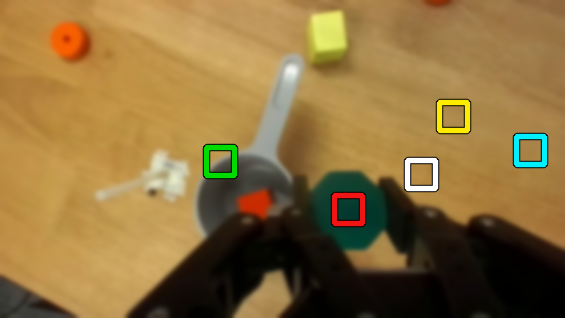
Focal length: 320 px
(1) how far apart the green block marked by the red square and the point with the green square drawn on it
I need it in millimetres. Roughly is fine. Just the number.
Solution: 135
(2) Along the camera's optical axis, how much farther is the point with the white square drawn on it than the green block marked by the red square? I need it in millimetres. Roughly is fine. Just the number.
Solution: 145
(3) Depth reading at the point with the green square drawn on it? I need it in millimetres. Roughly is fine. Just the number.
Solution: 259
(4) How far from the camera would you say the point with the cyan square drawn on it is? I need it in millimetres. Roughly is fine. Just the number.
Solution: 288
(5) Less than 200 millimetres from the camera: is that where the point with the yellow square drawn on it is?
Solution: No.
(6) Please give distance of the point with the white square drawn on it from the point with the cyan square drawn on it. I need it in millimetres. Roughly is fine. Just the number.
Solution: 95
